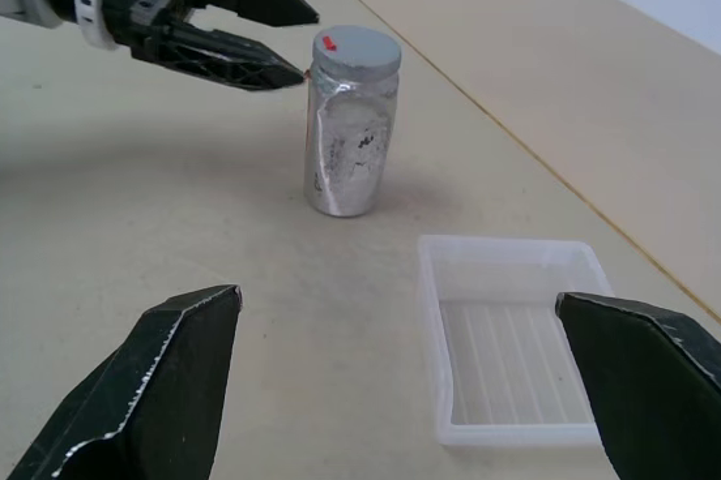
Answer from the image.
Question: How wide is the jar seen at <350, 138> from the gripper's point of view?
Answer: 0.051 meters

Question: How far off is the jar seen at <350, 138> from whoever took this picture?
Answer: 0.303 meters

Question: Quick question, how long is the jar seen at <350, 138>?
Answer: 0.114 meters

